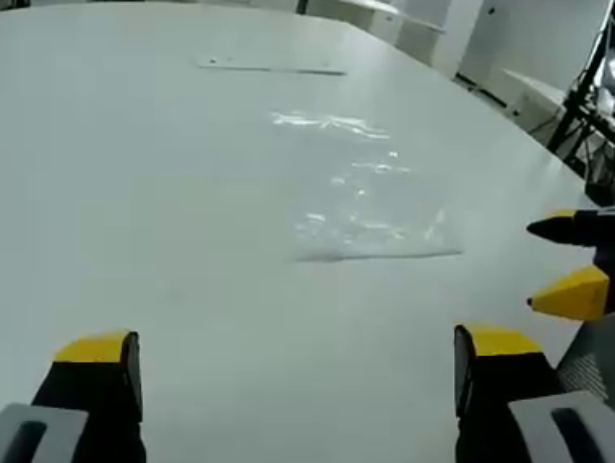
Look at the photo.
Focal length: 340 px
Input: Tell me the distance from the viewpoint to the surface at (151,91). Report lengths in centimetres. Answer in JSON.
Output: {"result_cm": 38.3}
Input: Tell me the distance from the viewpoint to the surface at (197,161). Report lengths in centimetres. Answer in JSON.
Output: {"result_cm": 30.6}
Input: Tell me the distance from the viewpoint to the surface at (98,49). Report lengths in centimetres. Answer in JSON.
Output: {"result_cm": 45.0}
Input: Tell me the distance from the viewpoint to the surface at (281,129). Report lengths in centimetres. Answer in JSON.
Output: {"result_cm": 39.2}
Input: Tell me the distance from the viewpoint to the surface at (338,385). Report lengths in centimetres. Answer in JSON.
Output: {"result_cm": 19.2}
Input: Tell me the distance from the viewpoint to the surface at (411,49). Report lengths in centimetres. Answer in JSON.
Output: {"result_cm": 353.8}
